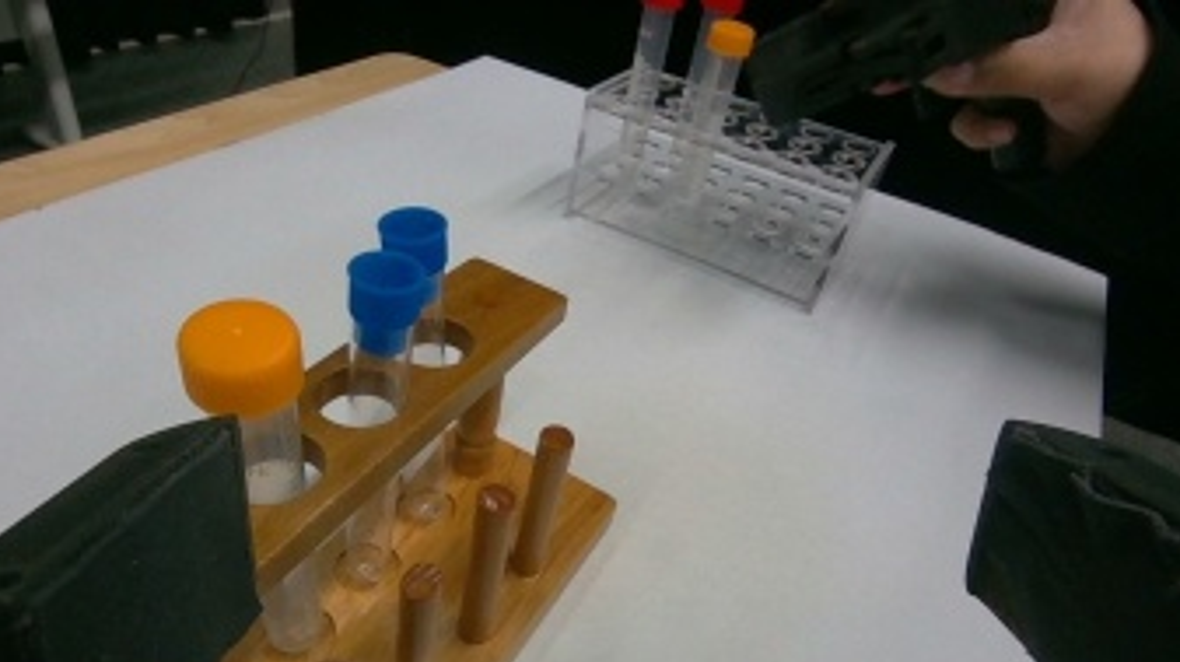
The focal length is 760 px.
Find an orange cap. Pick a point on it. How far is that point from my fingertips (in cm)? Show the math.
Where the fingertips would meet: pixel (604, 472), depth ≈ 11.4 cm
Orange cap: pixel (243, 373), depth ≈ 12.9 cm
Forward = object depth − fingertip depth = 12.9 − 11.4 = 1.5 cm
Right of the fingertips ≈ -6.0 cm
Down from the fingertips ≈ -1.6 cm
Straight-line distance = √(forward² + right² + down²) = √(1.5² + (-6.0)² + (-1.6)²) = 6.4 cm
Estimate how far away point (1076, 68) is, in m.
0.339
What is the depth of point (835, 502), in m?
0.304
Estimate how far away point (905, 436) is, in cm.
34.2
